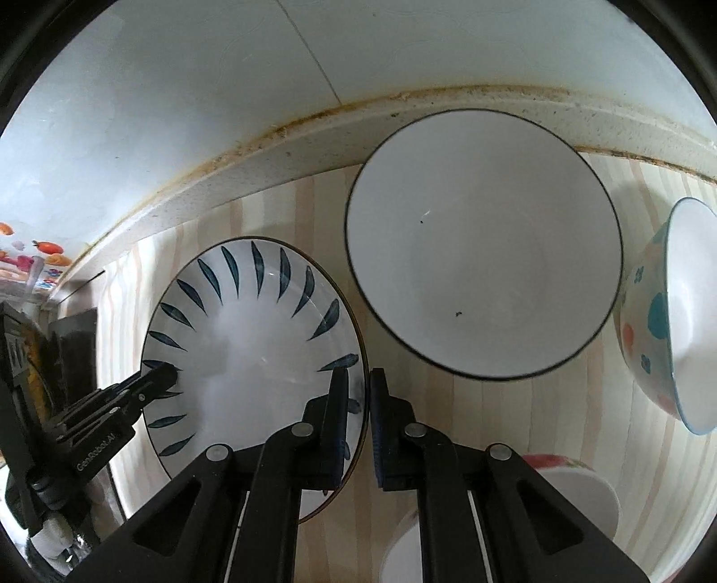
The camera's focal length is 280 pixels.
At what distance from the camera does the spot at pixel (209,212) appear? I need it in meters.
0.210 meters
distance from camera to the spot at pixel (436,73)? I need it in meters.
0.107 meters
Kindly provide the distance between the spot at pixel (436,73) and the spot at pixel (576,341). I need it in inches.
5.7 inches
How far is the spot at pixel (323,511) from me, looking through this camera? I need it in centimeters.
14.7 centimeters
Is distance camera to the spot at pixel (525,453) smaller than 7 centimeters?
no
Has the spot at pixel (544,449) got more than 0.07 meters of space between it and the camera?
yes
